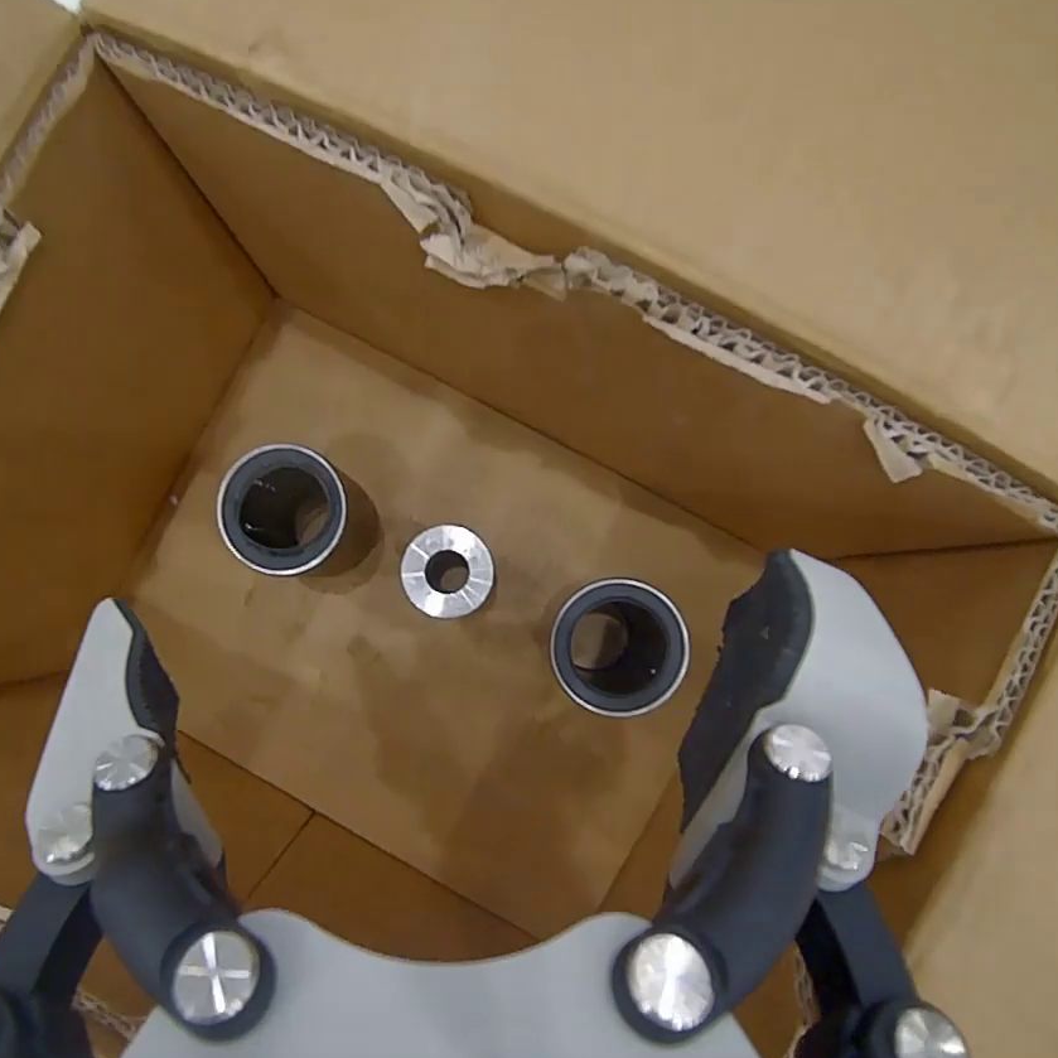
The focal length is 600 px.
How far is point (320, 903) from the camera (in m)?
0.232
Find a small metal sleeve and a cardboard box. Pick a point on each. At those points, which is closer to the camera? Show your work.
Small metal sleeve: pixel (638, 670), depth ≈ 24.1 cm
Cardboard box: pixel (656, 257), depth ≈ 13.7 cm
Compare the depths: 13.7 < 24.1
Closer to the camera: cardboard box
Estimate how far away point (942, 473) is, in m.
0.141
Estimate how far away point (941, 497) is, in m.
0.152
